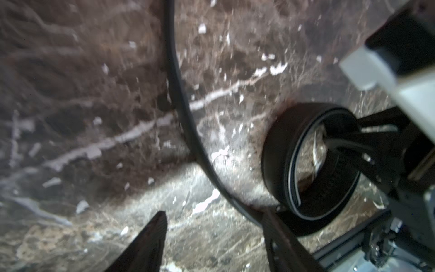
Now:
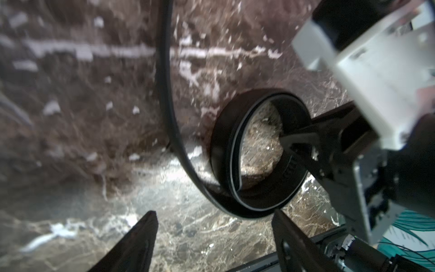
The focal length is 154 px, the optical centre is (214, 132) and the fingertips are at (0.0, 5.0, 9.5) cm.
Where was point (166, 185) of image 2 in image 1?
[194, 230]
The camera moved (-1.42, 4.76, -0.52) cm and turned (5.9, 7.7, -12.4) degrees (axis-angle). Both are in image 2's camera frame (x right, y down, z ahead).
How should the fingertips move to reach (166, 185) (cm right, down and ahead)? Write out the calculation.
Same point in image 1: (194, 230)
Lens distortion: small
Corrected for the turn = (194, 230) rotated by (-5.9, -7.7, 12.4) degrees = (145, 248)
Shift in y = 248 - 185 = 63 px
Pixels from centre = 248 - 132 = 116 px
Depth = (focal length * move down - pixels from centre * move ahead) / shift = (154 * 4.76 - 116 * (-0.52)) / 63 = (733.04 - (-60.32)) / 63 = 793.36 / 63 = 12.6 cm
Right of the camera ~ -3.9 cm
Down from the camera ~ 4.0 cm
Offset = (right, down, depth) - fingertips = (-3.9, 4.0, 12.6) - (0.0, 5.0, 9.5) = (-3.9, -1.0, 3.1) cm
Is that point where the fingertips would close? no
